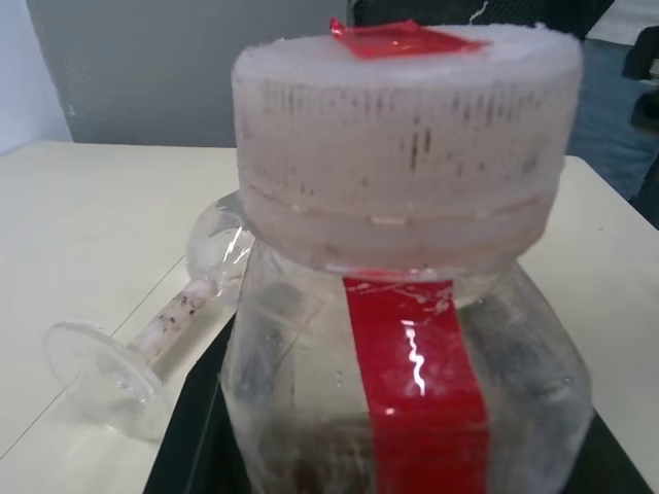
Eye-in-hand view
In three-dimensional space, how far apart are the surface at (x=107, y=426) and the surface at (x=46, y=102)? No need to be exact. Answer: 28 inches
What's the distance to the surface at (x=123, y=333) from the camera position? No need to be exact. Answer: 10 inches
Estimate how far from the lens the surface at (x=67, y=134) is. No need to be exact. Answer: 29 inches
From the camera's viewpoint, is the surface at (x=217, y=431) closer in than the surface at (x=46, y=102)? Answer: Yes
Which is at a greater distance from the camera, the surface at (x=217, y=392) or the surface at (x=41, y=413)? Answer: The surface at (x=41, y=413)
